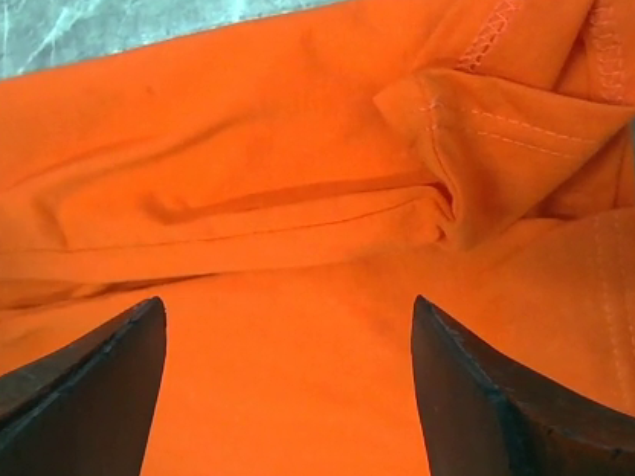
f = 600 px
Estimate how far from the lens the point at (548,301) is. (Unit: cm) It's about 19.9 centimetres away.
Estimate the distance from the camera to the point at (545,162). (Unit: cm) The point at (545,162) sits about 17.9 centimetres away.
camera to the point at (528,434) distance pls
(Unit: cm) Depth: 7.1 centimetres.
